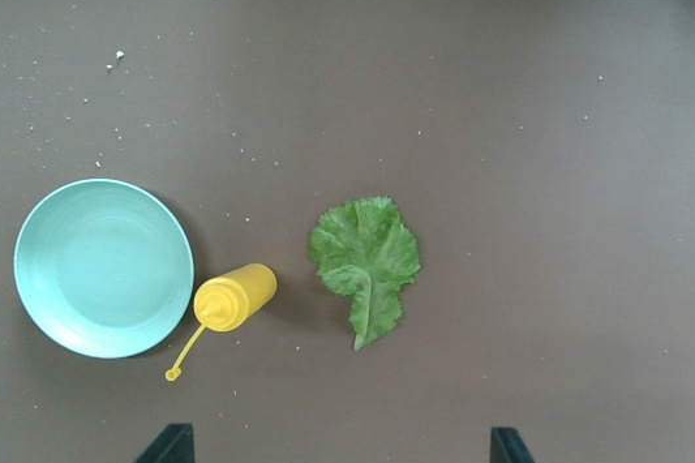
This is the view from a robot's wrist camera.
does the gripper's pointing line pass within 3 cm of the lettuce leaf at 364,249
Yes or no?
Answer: Yes.
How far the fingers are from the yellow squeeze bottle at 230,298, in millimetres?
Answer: 288 mm in a straight line.
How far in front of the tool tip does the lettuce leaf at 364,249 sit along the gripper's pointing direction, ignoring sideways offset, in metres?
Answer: The lettuce leaf at 364,249 is 0.406 m ahead.
